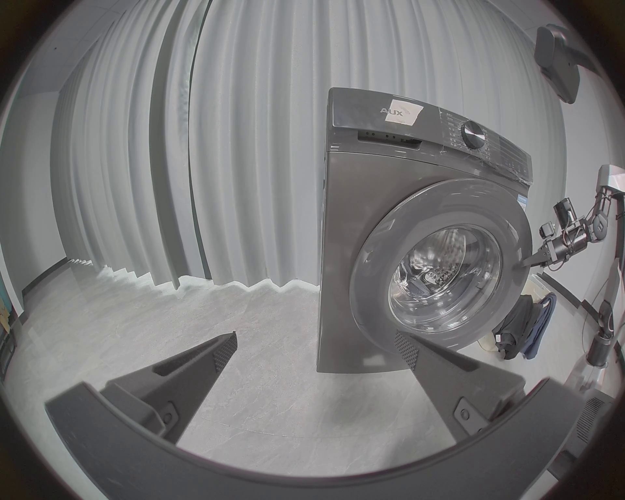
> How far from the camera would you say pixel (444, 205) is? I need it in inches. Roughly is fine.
11
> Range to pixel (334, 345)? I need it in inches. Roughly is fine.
19
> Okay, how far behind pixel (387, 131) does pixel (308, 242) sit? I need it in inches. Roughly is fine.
28
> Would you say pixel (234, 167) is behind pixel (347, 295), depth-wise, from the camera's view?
yes
